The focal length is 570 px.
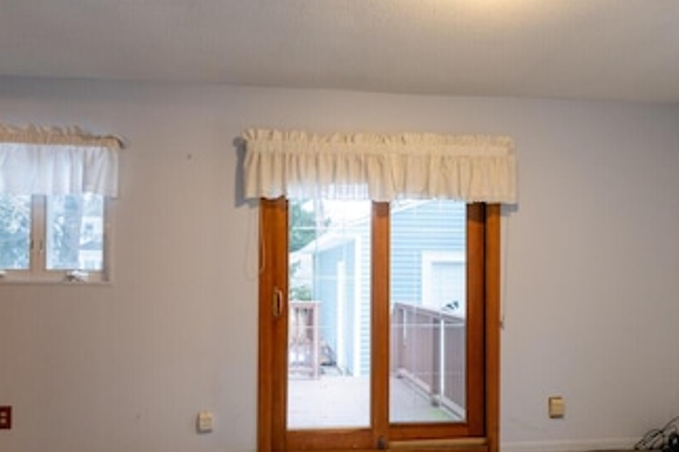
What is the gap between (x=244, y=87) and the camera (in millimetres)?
3501

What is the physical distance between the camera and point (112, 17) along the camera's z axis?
2603mm

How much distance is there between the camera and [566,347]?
11.8 ft

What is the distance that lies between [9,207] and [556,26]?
10.1 feet

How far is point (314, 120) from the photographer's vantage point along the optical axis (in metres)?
3.51

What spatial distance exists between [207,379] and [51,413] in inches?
34.6

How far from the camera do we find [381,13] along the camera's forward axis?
8.20 feet

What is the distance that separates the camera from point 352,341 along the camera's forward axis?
11.5 ft

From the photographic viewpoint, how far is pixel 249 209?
344 cm

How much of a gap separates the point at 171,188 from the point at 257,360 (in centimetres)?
114

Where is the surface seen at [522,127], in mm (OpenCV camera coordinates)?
(1178, -622, 3675)

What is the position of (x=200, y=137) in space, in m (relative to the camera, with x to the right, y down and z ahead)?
(-0.82, -0.51, 3.45)

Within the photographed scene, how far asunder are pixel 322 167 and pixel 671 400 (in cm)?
273

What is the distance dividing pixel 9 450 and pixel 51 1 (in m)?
2.42

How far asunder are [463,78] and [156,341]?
2.34 metres

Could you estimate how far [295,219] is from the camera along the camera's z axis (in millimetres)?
3483

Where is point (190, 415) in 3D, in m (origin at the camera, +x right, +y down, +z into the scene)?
(-0.87, 1.12, 3.30)

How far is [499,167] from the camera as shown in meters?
3.54
